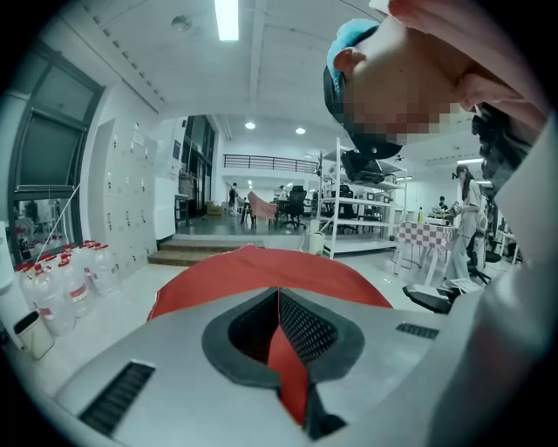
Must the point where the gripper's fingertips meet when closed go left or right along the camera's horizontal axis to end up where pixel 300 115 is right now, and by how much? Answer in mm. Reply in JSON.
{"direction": "right", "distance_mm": 447}

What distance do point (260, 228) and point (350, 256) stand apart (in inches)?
80.60

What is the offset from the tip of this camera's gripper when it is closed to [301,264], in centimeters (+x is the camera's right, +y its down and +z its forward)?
(6.8, 7.8, 30.3)

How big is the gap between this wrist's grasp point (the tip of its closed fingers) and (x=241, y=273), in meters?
0.269

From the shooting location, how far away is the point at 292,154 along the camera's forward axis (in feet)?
20.008

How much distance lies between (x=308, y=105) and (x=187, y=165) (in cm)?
395.5

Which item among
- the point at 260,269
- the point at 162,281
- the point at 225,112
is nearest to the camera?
the point at 260,269

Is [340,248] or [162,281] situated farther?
[340,248]

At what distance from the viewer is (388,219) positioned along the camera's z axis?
286.6 cm

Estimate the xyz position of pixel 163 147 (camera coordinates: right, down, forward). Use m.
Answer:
(-2.452, -1.619, 2.106)

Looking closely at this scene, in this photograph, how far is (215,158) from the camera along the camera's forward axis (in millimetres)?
5397

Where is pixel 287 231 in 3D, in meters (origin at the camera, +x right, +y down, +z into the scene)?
(0.213, 0.190, 2.899)

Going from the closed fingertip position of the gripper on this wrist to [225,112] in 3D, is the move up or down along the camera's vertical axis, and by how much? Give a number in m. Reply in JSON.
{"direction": "up", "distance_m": 2.117}

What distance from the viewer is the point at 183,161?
11.390ft

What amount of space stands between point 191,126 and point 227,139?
94.59 inches

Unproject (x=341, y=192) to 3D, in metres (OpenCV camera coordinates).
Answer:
(1.411, -0.679, 2.740)

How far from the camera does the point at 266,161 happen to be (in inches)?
232.62

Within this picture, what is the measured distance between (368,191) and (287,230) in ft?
6.189

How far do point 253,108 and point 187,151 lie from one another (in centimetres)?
294.2

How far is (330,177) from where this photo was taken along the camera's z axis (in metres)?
2.289

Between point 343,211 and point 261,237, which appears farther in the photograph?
point 343,211

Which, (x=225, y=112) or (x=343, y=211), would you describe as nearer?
(x=225, y=112)

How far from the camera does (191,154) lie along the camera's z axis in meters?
3.873

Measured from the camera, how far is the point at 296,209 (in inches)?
140.29

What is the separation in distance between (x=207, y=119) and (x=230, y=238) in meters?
5.764

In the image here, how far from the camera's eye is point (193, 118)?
3522mm

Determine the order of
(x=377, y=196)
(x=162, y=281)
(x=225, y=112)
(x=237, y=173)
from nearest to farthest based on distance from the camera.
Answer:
(x=162, y=281) → (x=225, y=112) → (x=377, y=196) → (x=237, y=173)
